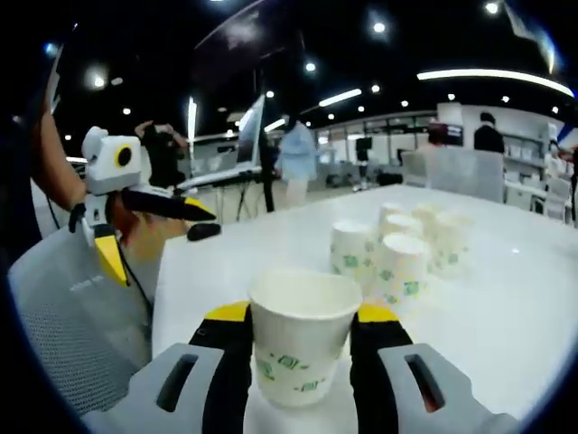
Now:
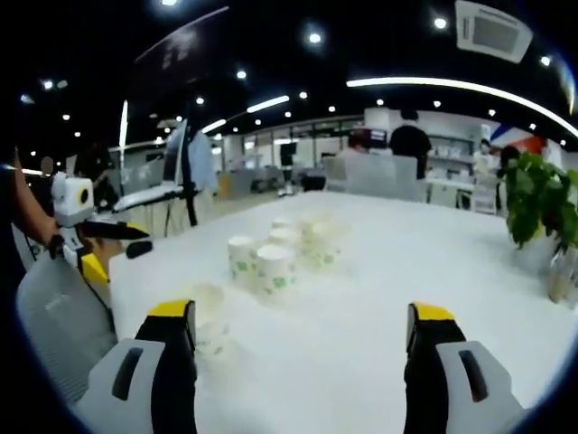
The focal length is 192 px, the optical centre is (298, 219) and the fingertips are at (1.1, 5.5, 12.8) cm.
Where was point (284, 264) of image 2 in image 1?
[422, 261]
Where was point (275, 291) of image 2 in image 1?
[402, 298]
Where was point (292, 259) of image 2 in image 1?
[430, 255]
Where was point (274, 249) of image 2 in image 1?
[405, 239]
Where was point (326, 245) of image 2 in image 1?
[454, 240]
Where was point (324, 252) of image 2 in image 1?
[450, 249]
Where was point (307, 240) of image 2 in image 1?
[431, 232]
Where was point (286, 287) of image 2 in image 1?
[418, 293]
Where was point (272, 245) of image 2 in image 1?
[400, 234]
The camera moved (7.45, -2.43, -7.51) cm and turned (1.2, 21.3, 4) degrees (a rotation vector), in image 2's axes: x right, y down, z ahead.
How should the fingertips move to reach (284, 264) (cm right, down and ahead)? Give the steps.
Same point in image 1: (422, 261)
Lens distortion: too large to triangulate
Depth by eye ≈ 25.2 cm
Right of the camera = (x − centre x) × depth ÷ focal length = (284 − 298) × 25.2 ÷ 192 = -1.8 cm
Down from the camera = (y − centre y) × depth ÷ focal length = (264 − 219) × 25.2 ÷ 192 = 5.9 cm
From the fingertips = (right, down, depth) − fingertips = (-1.8, 5.9, 25.2) − (1.1, 5.5, 12.8) = (-2.9, 0.4, 12.4) cm
Between the fingers? no
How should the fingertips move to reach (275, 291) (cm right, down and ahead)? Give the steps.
Same point in image 1: (402, 298)
Lens distortion: too large to triangulate
Depth by eye ≈ 25.7 cm
Right of the camera ≈ -3.1 cm
Down from the camera ≈ 10.1 cm
From the fingertips = (right, down, depth) − fingertips = (-3.1, 10.1, 25.7) − (1.1, 5.5, 12.8) = (-4.2, 4.6, 12.9) cm
Between the fingers? no
